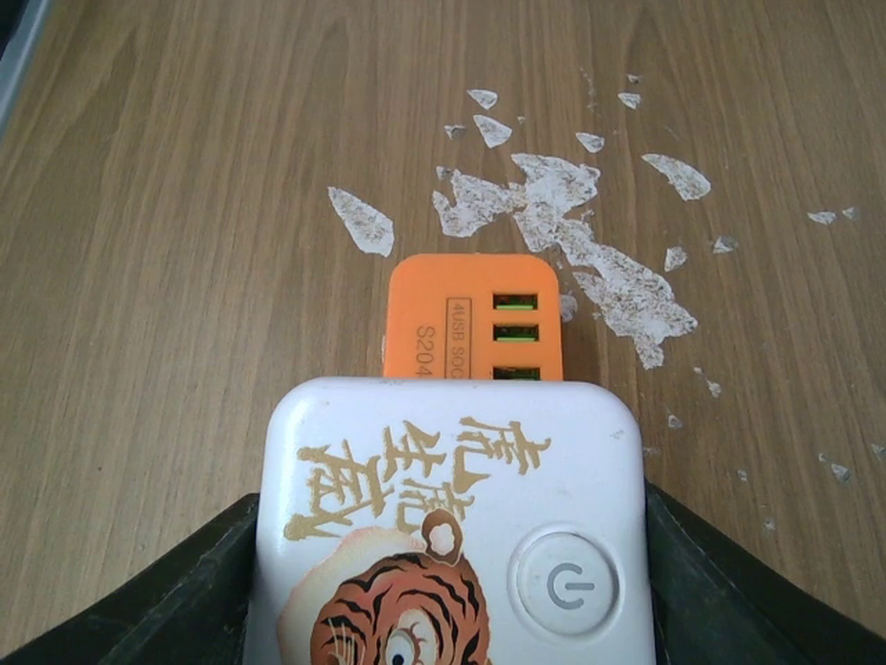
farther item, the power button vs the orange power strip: the orange power strip
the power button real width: 1.3 centimetres
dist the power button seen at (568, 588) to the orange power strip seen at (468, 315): 8.9 centimetres
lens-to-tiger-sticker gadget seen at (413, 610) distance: 7.1 centimetres
